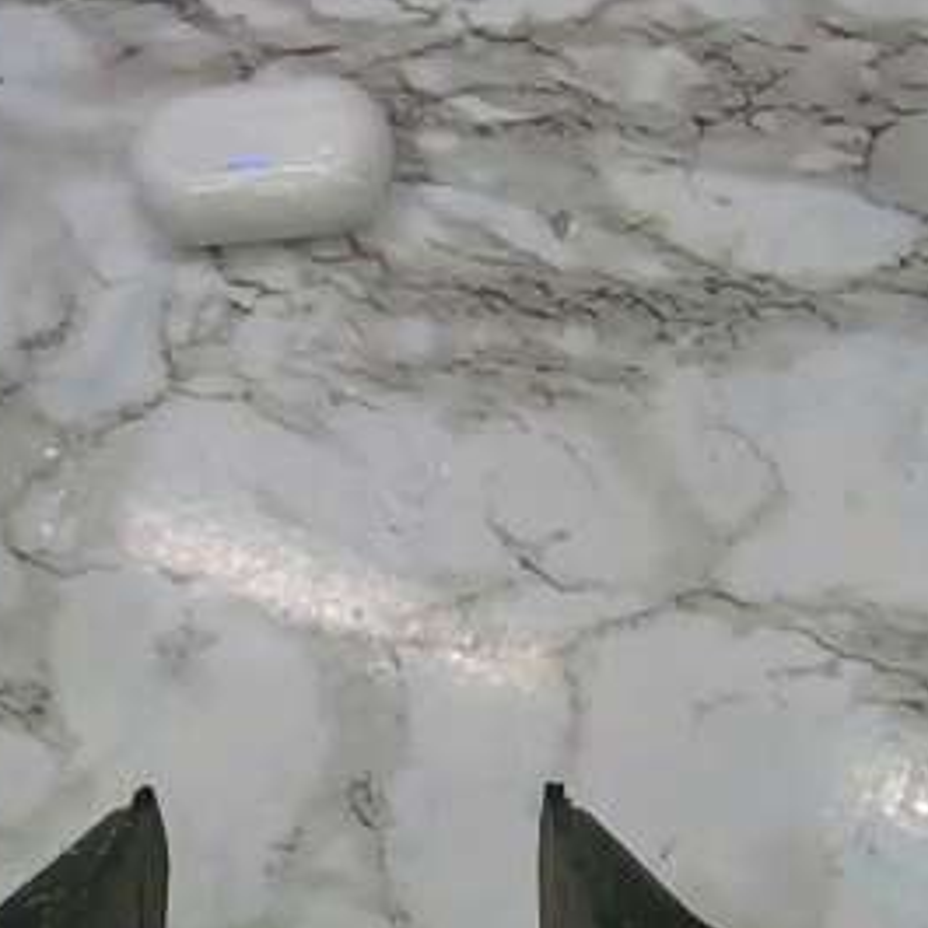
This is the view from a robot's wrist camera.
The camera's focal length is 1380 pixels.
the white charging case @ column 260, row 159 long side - 6.6 cm
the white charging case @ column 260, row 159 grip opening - 4.0 cm
